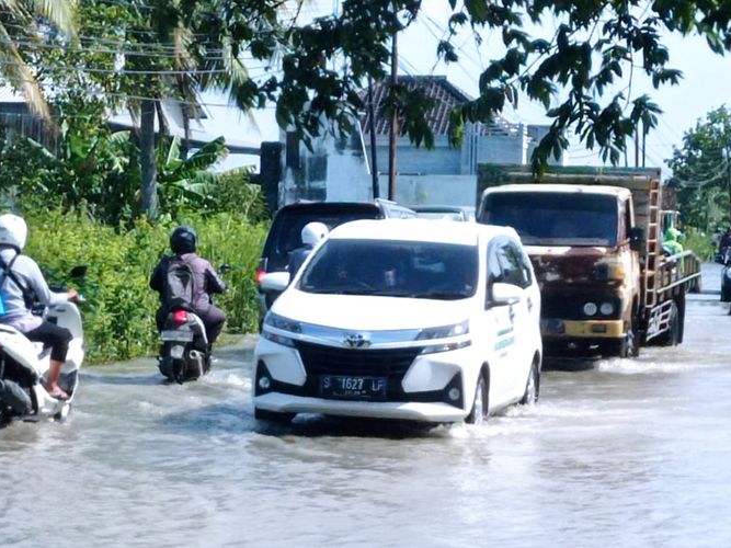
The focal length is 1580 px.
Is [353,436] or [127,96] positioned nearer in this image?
[353,436]

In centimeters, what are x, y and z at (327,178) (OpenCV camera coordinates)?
(-157, -392, 6480)

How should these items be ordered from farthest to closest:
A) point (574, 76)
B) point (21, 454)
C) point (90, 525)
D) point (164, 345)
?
point (164, 345) → point (574, 76) → point (21, 454) → point (90, 525)

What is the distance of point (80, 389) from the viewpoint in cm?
1515

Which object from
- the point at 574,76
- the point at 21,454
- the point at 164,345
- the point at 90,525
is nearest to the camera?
the point at 90,525

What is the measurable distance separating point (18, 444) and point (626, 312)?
9354 mm

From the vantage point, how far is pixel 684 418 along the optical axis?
14074mm

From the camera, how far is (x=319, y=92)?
50.3ft

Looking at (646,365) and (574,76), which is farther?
(646,365)

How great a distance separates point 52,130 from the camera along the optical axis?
112ft

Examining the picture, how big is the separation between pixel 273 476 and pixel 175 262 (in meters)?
5.64

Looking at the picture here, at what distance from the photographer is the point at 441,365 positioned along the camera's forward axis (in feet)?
39.5

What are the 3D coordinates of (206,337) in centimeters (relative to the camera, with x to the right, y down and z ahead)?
(-160, 64, 1596)

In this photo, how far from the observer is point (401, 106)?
1539 cm

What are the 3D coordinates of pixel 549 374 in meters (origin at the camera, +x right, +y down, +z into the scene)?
(2.17, 1.18, 18.73)

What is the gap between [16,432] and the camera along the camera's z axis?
12194mm

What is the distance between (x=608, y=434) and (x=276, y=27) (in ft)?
19.4

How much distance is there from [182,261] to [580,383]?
15.7 ft

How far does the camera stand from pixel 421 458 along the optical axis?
1128 centimetres

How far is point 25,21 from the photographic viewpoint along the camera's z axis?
31.6 m

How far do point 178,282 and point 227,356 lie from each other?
3.79 m

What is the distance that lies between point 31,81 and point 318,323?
1989 centimetres

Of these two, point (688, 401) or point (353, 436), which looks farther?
point (688, 401)
